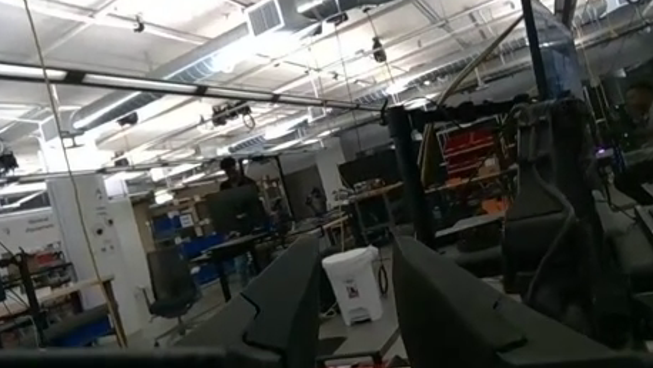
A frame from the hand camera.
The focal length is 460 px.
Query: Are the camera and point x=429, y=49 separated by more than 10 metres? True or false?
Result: False
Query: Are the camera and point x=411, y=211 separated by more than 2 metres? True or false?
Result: False
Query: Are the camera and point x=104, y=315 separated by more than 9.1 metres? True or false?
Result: False
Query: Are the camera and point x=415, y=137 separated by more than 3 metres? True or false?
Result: False
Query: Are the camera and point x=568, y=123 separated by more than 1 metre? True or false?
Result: False
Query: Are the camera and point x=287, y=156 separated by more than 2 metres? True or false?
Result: True
